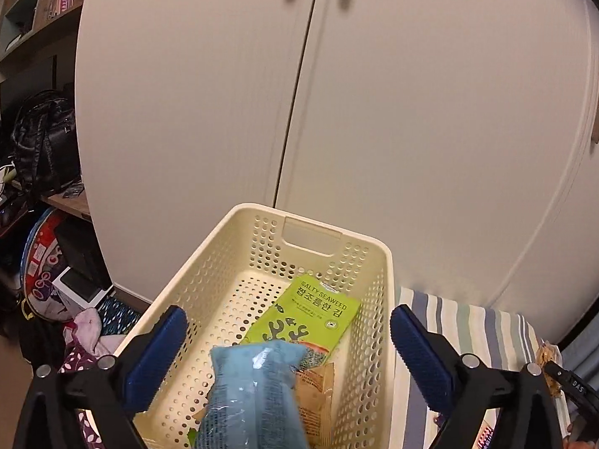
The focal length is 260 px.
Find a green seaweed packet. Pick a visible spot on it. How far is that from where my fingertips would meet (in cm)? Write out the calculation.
Where the fingertips would meet: at (285, 304), depth ≈ 13.1 cm
Green seaweed packet: at (310, 314), depth ≈ 30.4 cm
Forward = object depth − fingertip depth = 30.4 − 13.1 = 17.3 cm
Right of the fingertips ≈ 3.0 cm
Down from the fingertips ≈ 5.9 cm
Distance = √(forward² + right² + down²) = √(17.3² + 3.0² + 5.9²) = 18.5 cm
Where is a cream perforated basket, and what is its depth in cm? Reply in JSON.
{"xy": [213, 289], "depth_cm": 29.7}
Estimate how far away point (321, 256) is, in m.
0.337
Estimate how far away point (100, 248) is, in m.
0.568
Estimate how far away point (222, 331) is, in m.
0.306
